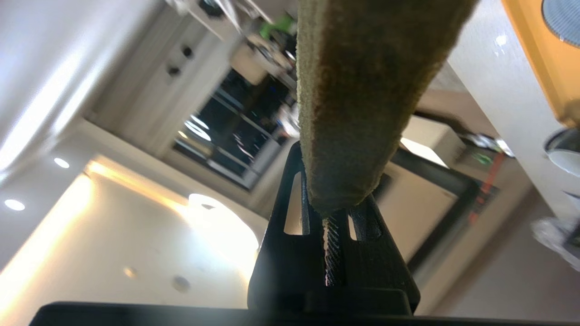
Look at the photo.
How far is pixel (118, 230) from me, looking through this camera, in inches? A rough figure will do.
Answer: 119
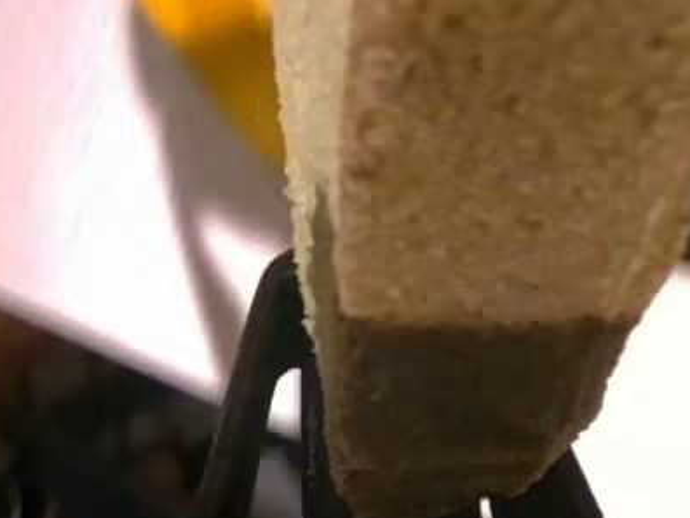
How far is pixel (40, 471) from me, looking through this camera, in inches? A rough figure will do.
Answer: 26
